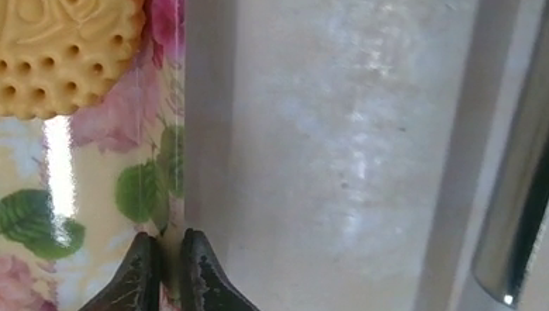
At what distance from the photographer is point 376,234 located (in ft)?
0.52

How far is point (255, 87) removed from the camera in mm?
141

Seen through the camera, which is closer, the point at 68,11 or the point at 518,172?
the point at 68,11

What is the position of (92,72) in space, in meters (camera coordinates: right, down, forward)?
(-0.038, -0.017, 0.123)

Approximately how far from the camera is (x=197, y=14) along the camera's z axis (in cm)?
13.4

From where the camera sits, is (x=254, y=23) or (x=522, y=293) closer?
(x=254, y=23)

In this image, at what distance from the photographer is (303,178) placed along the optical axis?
0.497 ft

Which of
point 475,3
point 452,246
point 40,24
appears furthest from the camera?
point 452,246

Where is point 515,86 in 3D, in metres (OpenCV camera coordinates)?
(0.054, -0.016, 0.146)

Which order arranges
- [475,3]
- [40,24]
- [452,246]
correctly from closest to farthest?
1. [40,24]
2. [475,3]
3. [452,246]

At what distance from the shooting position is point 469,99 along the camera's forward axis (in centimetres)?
14.7

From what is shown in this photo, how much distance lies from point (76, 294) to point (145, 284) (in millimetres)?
60

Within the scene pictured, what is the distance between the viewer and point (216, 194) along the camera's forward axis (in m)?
0.15

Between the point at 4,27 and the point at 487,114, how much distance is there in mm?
109

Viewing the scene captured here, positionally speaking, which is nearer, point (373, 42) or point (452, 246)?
point (373, 42)

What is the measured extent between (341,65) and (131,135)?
5.1 cm

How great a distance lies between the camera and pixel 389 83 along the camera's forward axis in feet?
0.47

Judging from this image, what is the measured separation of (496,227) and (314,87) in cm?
6.0

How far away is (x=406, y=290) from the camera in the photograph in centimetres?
16.7

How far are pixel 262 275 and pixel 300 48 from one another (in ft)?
0.20

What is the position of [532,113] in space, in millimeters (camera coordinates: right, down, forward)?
(59, -10, 149)

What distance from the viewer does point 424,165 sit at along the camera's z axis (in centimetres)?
15.3

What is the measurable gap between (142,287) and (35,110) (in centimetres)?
4.8
